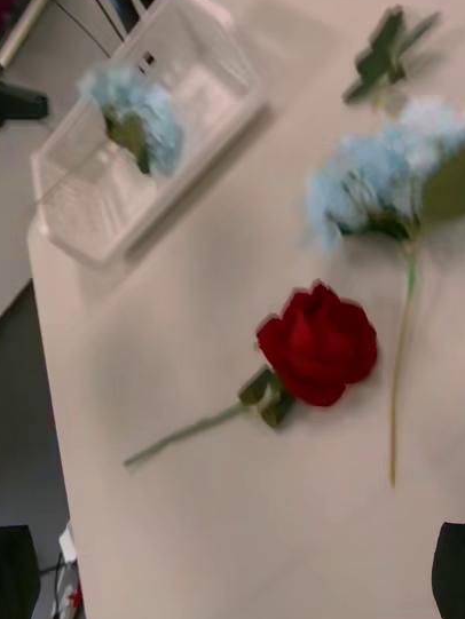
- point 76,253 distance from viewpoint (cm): 64
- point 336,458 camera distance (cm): 36
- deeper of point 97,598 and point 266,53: point 266,53
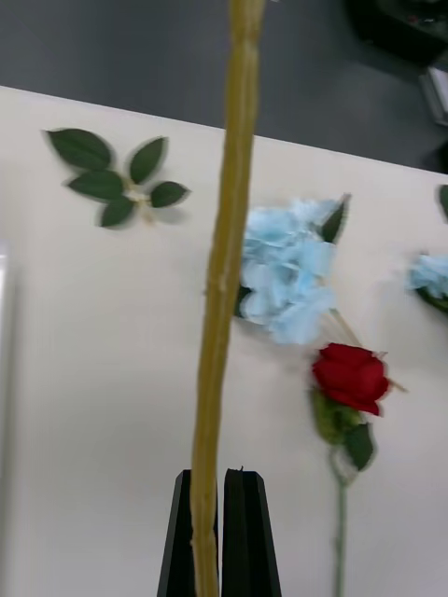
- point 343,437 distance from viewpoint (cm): 39
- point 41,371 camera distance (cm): 30
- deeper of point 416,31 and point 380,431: point 416,31
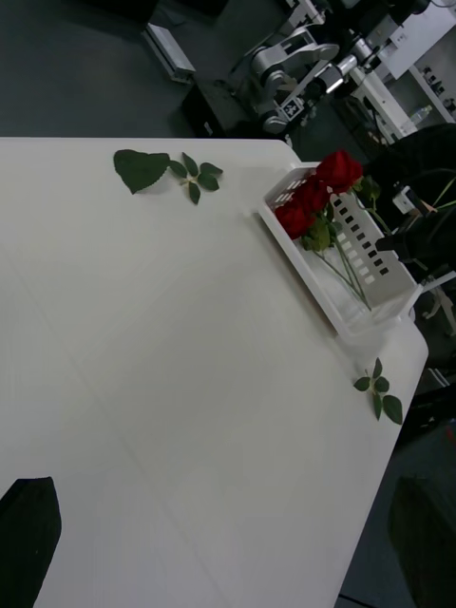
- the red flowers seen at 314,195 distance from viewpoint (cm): 76
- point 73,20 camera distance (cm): 208
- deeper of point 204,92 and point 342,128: point 342,128
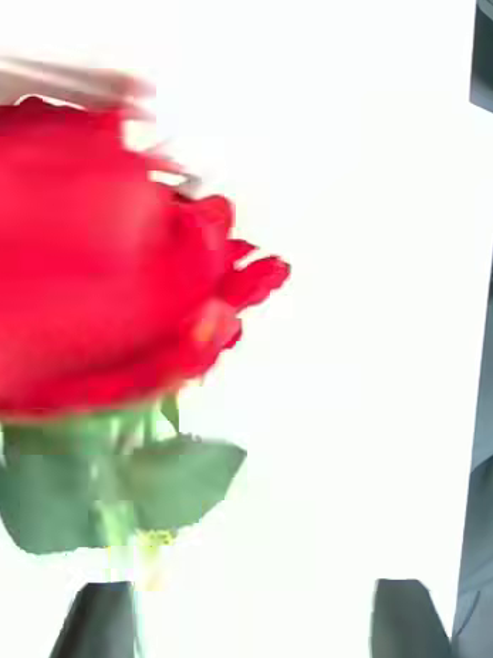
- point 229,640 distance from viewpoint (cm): 25
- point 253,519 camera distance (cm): 24
